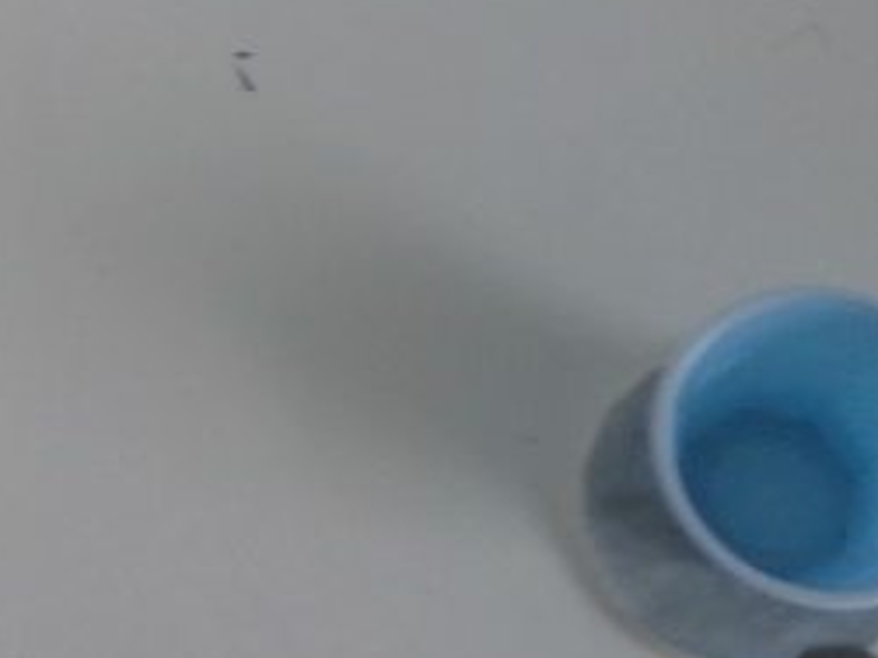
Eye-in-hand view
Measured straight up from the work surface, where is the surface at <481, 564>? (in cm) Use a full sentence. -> Measured up from the work surface, the surface at <481, 564> is at 0.0 cm.
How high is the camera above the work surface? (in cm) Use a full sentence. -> The camera is 43.1 cm above the work surface.
